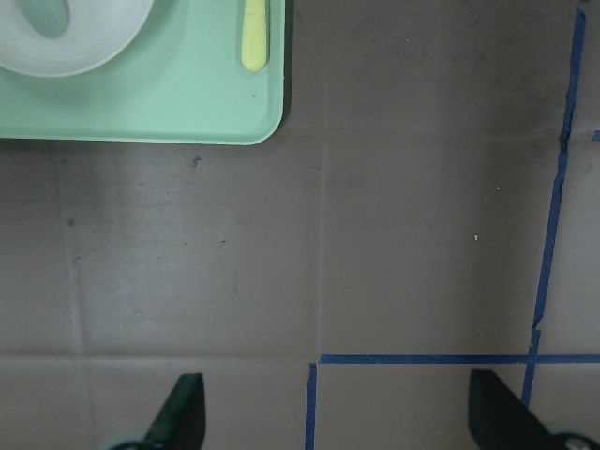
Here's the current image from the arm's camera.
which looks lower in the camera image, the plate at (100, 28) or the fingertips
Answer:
The fingertips.
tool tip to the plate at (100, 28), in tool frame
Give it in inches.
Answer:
Left: 7.5 inches, then up: 8.2 inches, then forward: 9.5 inches.
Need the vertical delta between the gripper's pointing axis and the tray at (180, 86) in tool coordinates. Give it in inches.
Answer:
Up: 6.3 inches.
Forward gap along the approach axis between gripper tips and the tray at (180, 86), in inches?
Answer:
Approximately 9.9 inches.
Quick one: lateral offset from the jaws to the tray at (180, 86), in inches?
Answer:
Left: 4.9 inches.
